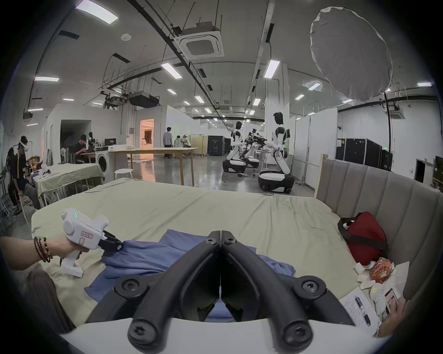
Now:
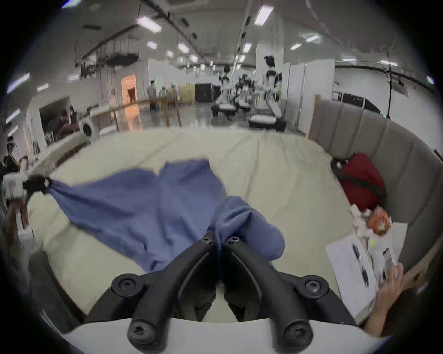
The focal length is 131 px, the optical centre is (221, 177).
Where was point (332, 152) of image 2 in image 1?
[339, 212]
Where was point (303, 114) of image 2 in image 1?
[310, 168]
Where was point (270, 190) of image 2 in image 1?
[283, 260]
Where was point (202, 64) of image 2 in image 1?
[215, 117]
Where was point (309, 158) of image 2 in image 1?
[317, 222]
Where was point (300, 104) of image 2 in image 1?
[307, 157]
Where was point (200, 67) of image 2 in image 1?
[213, 119]
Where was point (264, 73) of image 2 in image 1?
[273, 131]
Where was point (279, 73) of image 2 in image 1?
[287, 130]
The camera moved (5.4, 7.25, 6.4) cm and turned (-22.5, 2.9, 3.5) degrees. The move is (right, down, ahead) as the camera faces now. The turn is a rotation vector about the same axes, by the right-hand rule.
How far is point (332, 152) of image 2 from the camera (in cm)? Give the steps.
Match in image 1: (339, 212)
Lens distortion: too large to triangulate
Estimated depth ≈ 58.1 cm
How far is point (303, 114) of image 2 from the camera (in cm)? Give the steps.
Match in image 1: (310, 168)
Lens distortion: too large to triangulate
Estimated depth ≈ 239.6 cm
